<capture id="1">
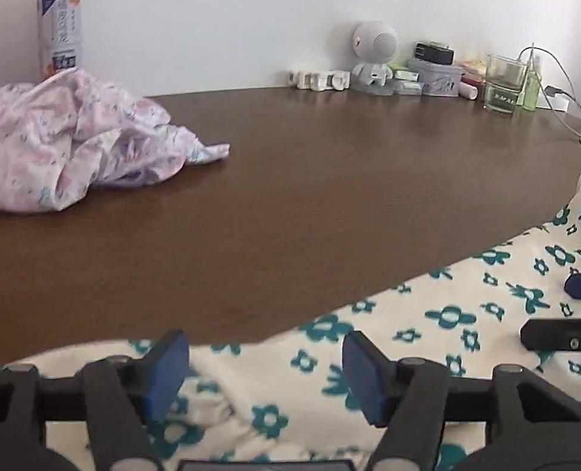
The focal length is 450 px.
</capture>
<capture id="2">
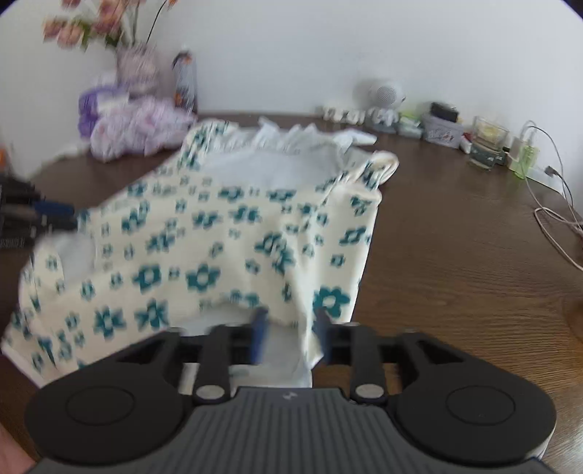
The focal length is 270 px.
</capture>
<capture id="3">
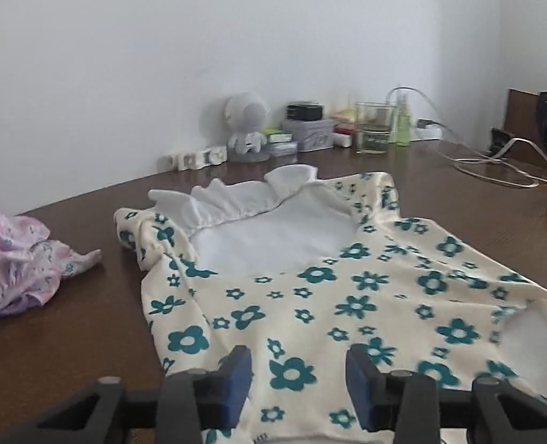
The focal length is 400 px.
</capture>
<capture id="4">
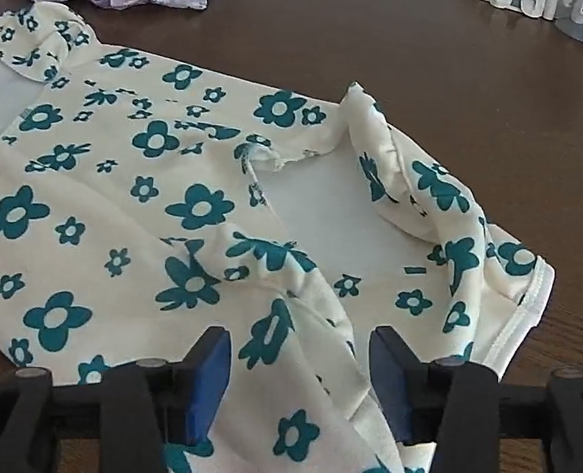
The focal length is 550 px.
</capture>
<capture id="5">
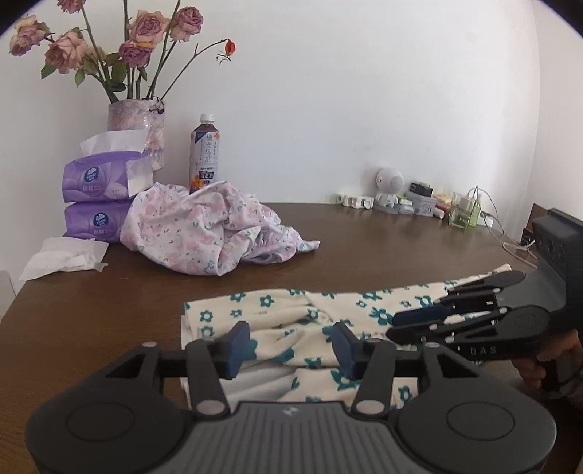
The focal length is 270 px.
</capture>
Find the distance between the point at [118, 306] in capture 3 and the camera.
Maybe 31.9cm.
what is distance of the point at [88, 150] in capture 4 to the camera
Somewhere near 30.8cm.
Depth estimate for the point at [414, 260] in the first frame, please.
Roughly 31.9cm.
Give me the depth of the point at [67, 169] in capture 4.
That's 29.1cm.
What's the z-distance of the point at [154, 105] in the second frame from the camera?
Somewhere near 46.0cm.
